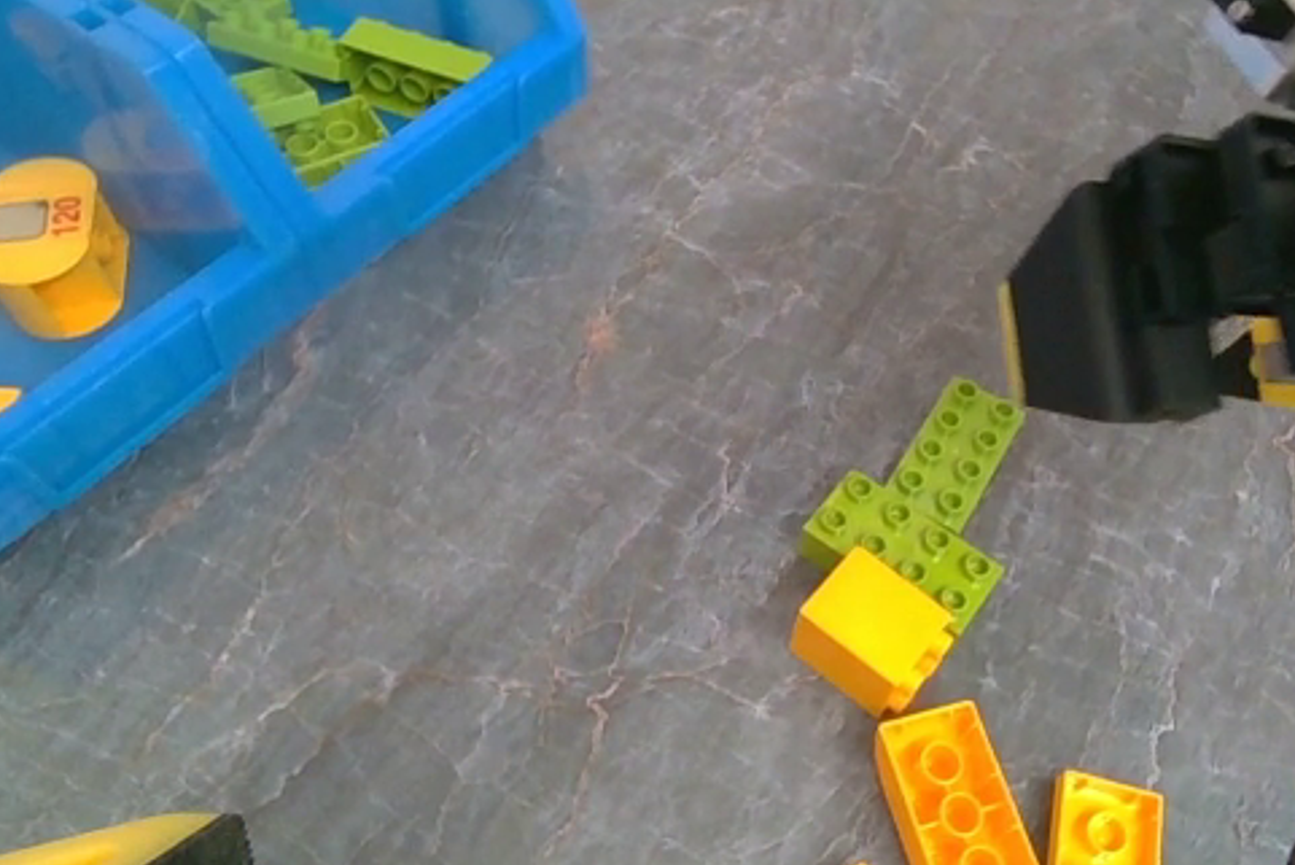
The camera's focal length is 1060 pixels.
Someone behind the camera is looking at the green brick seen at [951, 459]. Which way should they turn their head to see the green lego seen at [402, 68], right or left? left
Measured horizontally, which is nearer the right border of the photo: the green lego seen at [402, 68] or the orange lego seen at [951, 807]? the orange lego
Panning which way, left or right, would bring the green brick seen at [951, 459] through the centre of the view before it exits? right
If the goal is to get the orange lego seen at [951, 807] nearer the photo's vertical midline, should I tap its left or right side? right
